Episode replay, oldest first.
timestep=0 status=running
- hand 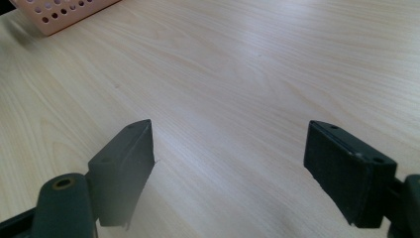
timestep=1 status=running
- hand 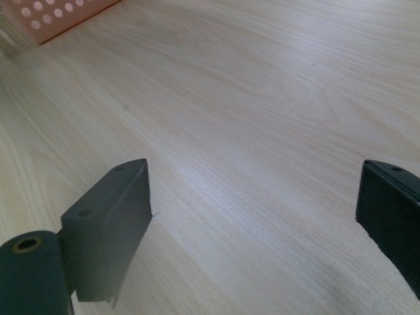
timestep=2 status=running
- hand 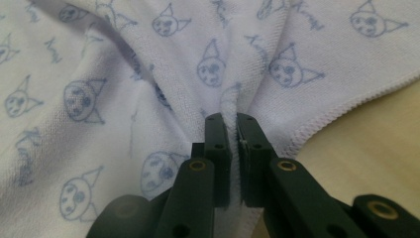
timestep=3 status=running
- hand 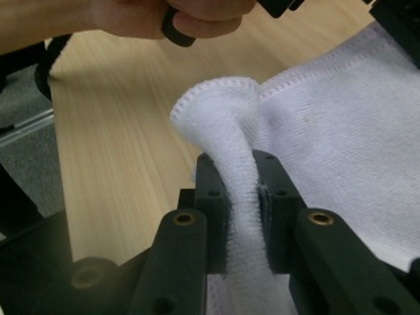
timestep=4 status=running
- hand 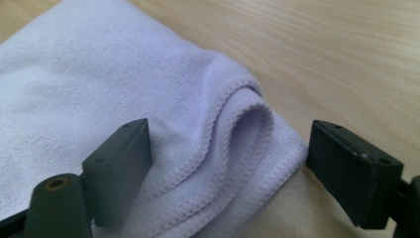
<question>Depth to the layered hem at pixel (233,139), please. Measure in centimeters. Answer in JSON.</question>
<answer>{"result_cm": 9}</answer>
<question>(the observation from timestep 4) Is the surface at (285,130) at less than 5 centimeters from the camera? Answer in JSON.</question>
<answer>{"result": false}</answer>
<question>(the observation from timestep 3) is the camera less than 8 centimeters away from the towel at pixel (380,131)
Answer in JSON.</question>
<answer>{"result": false}</answer>
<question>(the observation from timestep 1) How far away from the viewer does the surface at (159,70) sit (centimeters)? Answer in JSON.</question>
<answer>{"result_cm": 27}</answer>
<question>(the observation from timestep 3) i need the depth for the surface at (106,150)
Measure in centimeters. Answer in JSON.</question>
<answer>{"result_cm": 20}</answer>
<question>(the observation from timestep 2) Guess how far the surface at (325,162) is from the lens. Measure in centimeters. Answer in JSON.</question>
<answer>{"result_cm": 13}</answer>
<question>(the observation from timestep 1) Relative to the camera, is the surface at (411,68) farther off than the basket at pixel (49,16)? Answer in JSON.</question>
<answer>{"result": false}</answer>
